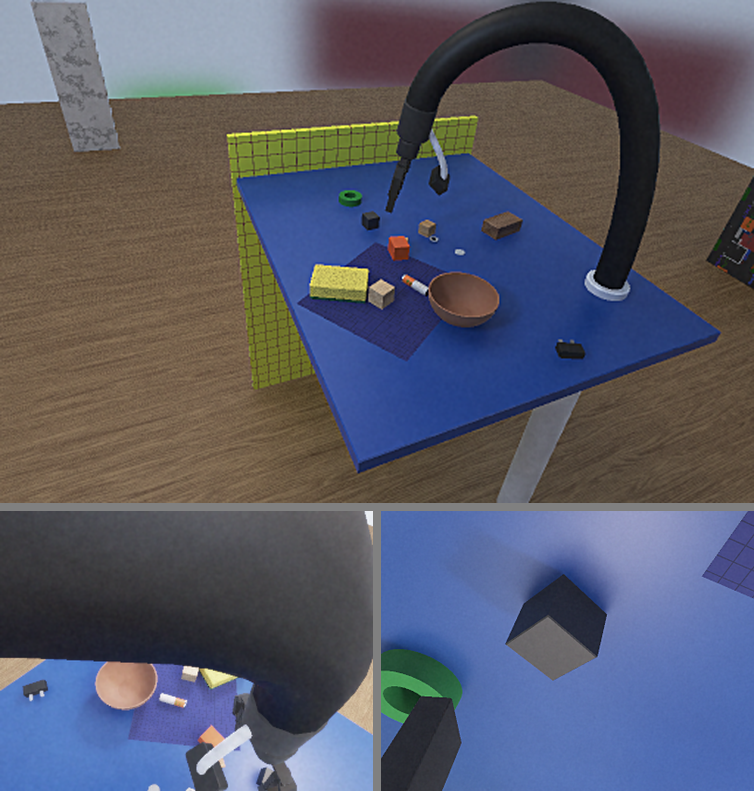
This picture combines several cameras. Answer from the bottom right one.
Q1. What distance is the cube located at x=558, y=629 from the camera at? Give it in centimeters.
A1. 19.1 centimeters

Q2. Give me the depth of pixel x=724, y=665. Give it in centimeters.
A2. 22.9 centimeters

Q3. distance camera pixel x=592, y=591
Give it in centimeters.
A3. 21.2 centimeters

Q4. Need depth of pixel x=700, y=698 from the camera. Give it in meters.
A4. 0.254 meters

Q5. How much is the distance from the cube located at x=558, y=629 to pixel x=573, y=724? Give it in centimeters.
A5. 12.9 centimeters

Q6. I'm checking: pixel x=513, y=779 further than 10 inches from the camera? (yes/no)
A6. Yes

